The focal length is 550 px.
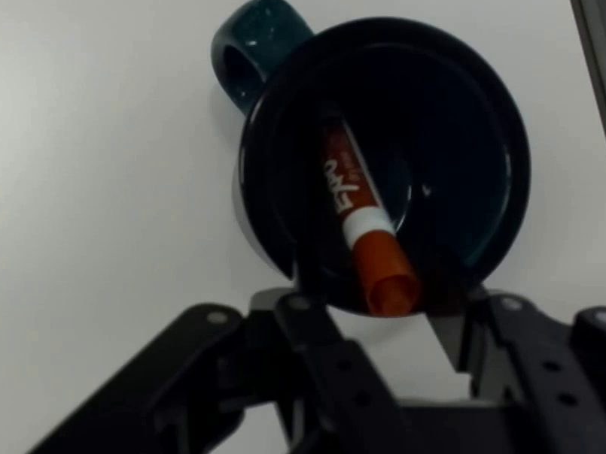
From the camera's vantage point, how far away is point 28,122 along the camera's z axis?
0.252 meters

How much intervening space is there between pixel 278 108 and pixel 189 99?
0.317 feet

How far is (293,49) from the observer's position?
0.197m

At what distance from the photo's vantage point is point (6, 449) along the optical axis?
246 millimetres

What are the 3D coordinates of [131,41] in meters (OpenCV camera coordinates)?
(-0.084, -0.090, 0.262)

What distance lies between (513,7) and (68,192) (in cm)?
25.1

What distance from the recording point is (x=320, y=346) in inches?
4.10

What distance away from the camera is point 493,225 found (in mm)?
203

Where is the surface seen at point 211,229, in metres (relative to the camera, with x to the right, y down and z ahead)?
(-0.045, 0.001, 0.268)

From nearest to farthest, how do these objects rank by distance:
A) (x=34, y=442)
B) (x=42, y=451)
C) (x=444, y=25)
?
(x=42, y=451), (x=34, y=442), (x=444, y=25)

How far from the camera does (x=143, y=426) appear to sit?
8.7 cm

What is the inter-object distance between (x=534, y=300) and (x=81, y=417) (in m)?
0.267

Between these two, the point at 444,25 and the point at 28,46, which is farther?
the point at 444,25

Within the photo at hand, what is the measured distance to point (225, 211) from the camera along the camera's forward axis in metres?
0.270

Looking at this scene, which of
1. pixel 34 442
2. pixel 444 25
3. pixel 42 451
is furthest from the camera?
pixel 444 25

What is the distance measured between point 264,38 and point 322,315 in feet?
0.384

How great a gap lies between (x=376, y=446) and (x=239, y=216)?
0.200m

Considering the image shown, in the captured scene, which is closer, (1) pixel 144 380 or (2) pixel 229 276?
(1) pixel 144 380

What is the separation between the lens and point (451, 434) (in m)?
0.091

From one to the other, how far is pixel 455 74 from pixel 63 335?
20.4cm

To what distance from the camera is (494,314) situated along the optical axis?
12.6cm

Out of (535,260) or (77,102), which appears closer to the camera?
(77,102)

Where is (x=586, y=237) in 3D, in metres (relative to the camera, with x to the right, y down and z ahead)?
(0.153, 0.005, 0.310)
